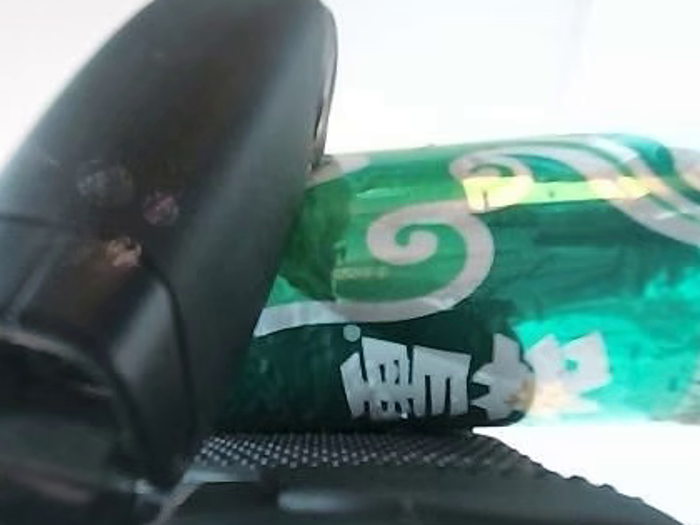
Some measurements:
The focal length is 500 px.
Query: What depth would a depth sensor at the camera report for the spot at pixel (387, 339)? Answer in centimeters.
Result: About 8.1 cm.
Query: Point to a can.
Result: (597, 294)
